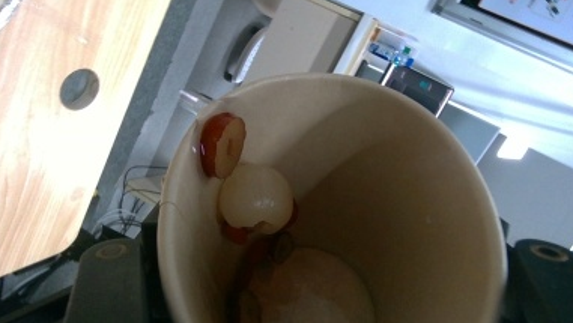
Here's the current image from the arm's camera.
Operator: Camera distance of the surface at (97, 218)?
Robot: roughly 153 cm
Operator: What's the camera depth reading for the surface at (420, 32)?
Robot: roughly 128 cm
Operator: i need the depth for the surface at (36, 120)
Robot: roughly 33 cm
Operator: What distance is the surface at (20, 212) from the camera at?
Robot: roughly 36 cm
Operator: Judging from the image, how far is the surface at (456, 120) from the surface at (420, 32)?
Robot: roughly 79 cm
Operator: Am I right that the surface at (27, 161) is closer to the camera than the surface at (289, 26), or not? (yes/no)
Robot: yes
